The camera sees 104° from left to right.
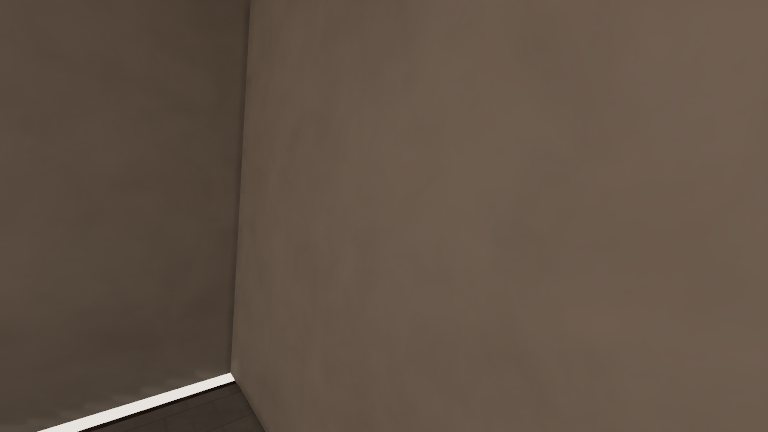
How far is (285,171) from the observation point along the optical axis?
4.649 feet

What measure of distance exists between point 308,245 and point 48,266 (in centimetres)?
126.3

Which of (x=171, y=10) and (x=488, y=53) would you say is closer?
(x=488, y=53)

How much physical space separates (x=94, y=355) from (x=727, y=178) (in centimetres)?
237.5

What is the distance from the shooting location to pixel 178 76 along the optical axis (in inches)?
64.52

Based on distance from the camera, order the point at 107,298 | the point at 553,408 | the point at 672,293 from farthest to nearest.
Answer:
the point at 107,298
the point at 553,408
the point at 672,293

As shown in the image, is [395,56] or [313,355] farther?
[313,355]

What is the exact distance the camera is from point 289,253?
1372mm

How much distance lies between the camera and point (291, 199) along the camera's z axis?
4.478 feet

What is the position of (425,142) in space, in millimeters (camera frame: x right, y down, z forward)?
(108, -191, 783)

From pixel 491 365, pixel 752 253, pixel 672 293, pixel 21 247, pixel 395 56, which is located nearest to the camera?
pixel 752 253

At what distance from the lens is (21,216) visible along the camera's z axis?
4.361 ft

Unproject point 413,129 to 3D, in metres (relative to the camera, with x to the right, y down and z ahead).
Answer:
(0.080, -0.234, 0.815)

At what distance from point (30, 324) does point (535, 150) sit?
2.167 meters

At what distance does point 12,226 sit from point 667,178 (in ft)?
7.268

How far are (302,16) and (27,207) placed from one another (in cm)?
148.0

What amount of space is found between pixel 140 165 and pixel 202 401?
1346mm

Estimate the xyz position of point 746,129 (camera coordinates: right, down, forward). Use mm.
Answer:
(463, -111, 386)

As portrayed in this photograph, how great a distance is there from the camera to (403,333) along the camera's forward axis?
83.1cm

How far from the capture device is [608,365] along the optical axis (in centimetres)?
48.9

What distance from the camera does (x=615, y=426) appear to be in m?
0.481

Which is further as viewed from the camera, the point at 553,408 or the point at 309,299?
the point at 309,299

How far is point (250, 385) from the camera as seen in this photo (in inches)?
67.81
